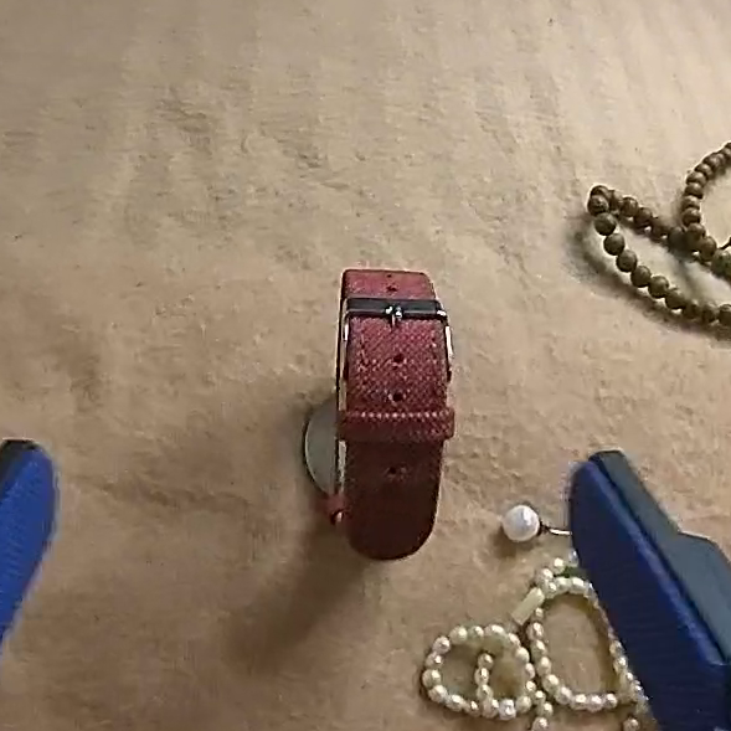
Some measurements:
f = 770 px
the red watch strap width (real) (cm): 2.1
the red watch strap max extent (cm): 5.8
